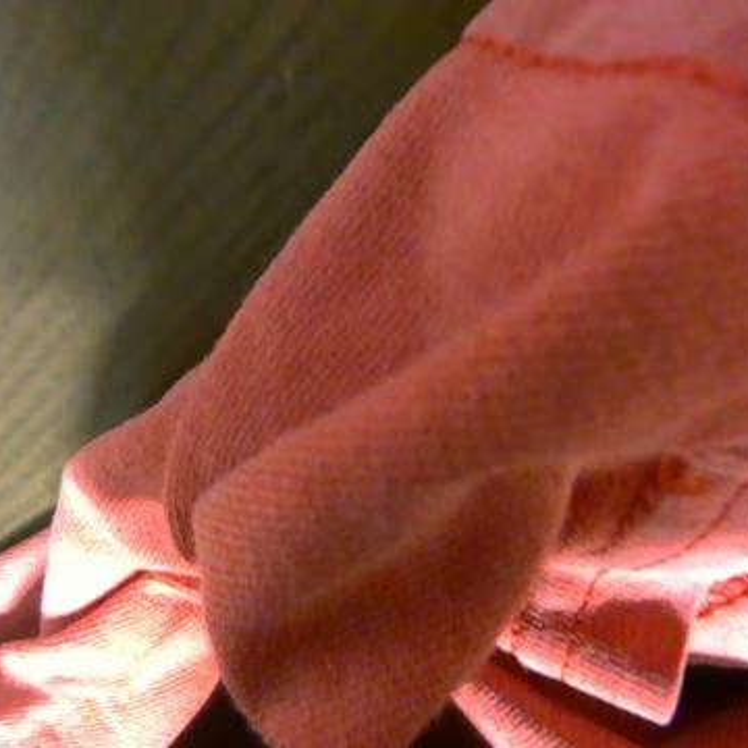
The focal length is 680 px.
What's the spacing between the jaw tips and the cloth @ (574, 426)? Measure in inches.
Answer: Around 2.0in, I'd say.
